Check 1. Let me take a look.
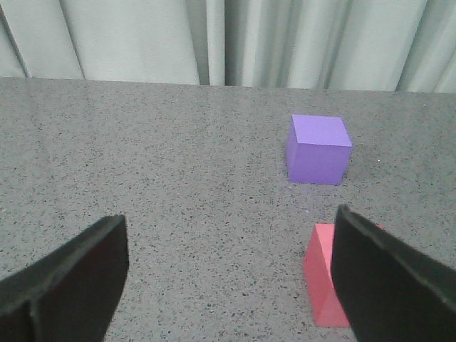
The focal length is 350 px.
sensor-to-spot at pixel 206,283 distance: 0.31 m
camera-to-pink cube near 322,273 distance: 0.27 m
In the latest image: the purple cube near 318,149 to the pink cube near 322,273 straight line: 0.16 m
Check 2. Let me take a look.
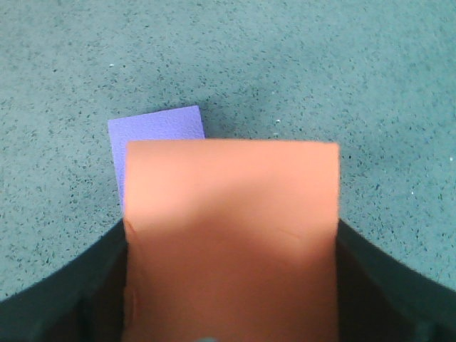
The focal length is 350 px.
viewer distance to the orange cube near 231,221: 0.10 m
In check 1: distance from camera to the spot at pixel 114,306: 0.10 m
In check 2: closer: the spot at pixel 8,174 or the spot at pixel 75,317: the spot at pixel 75,317
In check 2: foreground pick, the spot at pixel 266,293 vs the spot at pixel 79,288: the spot at pixel 79,288
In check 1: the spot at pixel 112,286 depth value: 0.09 m
